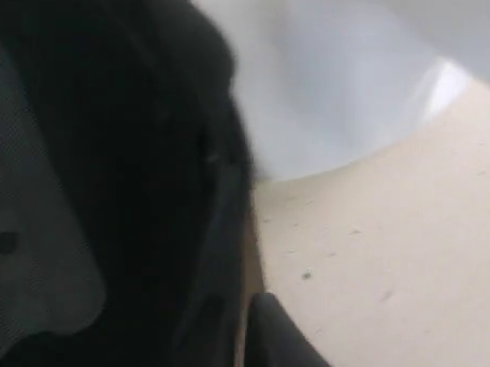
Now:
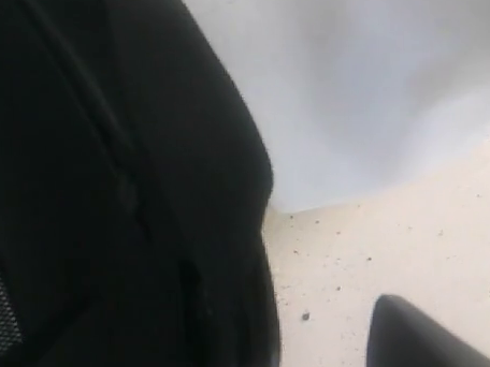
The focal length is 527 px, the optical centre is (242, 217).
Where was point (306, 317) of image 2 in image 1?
[307, 276]
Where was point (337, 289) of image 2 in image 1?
[331, 254]
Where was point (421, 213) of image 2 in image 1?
[396, 198]
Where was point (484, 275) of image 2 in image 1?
[452, 247]
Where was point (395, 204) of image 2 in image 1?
[374, 191]
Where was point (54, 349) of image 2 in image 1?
on the gripper
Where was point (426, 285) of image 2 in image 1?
[404, 254]
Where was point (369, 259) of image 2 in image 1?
[355, 232]
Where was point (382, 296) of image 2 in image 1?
[367, 261]
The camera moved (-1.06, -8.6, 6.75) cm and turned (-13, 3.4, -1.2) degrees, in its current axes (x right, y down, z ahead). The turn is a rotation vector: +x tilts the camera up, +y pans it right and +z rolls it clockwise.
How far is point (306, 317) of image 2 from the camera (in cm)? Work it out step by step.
Same point in image 1: (307, 276)
Lens distortion: small
Without the rotation = (307, 276) rotated by (13, -3.4, 1.2) degrees = (275, 157)
Shift in y = 157 − 317 = -160 px
Pixels from centre = 157 − 217 = -60 px
Depth = (focal length × move down − pixels from centre × move ahead) / shift = (527 × (-8.6) − (-60) × 6.75) / (-160) = (-4532.2 − (-405)) / (-160) = -4127.2 / (-160) = 25.8 cm
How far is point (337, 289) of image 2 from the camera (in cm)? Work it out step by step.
Same point in image 1: (331, 254)
Lens distortion: small
Without the rotation = (331, 254) rotated by (13, -3.4, 1.2) degrees = (300, 135)
Shift in y = 135 − 289 = -154 px
Pixels from centre = 135 − 217 = -82 px
Depth = (focal length × move down − pixels from centre × move ahead) / shift = (527 × (-8.6) − (-82) × 6.75) / (-154) = (-4532.2 − (-553.5)) / (-154) = -3978.7 / (-154) = 25.8 cm
